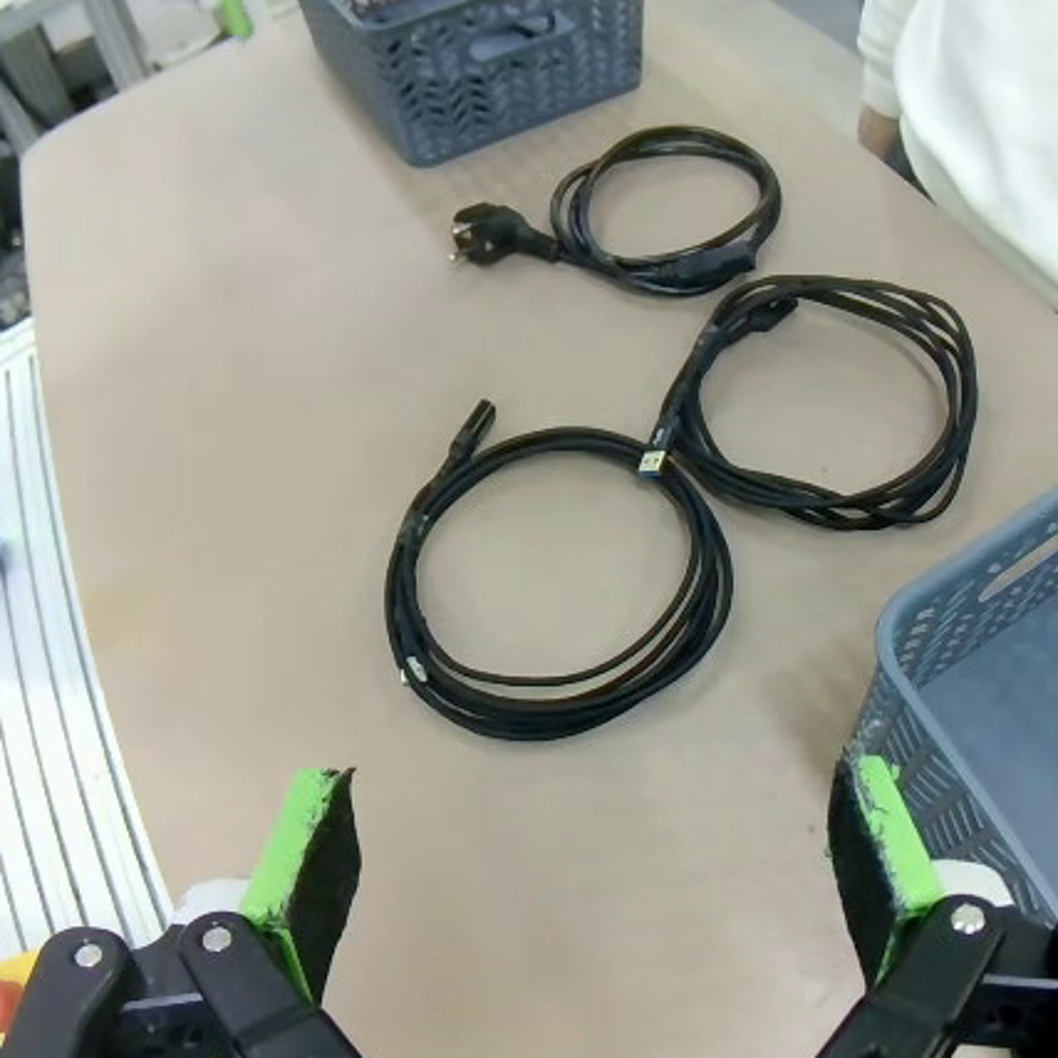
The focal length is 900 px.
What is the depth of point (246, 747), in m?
0.407
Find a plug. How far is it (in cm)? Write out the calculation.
Location: (486, 231)
Opposite edges: (454, 234), (543, 234)
Apparent size = 543 − 454 = 89 px
Actual size ≈ 5.6 cm
Depth = focal length × actual size / apparent size = 900 × 5.6 / 89 = 56.6 cm
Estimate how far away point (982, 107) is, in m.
0.480
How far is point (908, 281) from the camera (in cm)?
52.7
